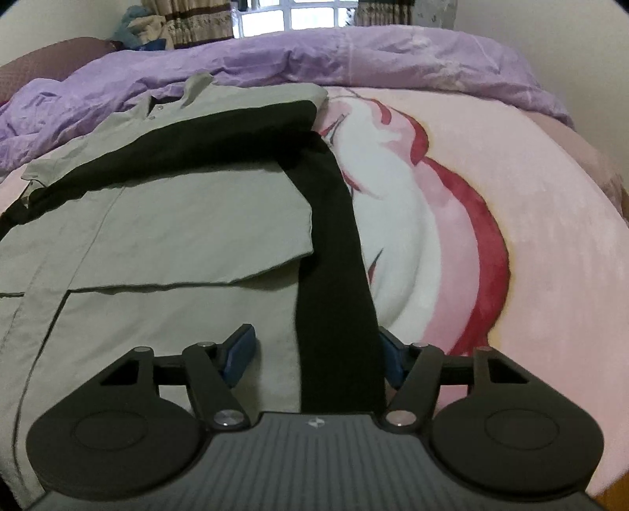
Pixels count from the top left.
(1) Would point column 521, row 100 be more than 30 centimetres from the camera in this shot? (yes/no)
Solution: Yes.
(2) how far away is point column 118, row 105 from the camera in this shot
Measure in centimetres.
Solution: The camera sees point column 118, row 105 at a depth of 46.3 centimetres.
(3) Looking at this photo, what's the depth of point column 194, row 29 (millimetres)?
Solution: From the viewpoint of this photo, point column 194, row 29 is 1569 millimetres away.
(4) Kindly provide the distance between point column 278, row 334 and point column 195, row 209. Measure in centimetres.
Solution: Taking depth into account, point column 278, row 334 and point column 195, row 209 are 13.7 centimetres apart.
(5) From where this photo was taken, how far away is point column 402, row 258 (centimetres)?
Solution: The distance from the camera to point column 402, row 258 is 18.6 centimetres.
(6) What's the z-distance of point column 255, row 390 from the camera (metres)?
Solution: From the lens, point column 255, row 390 is about 0.128 metres away.
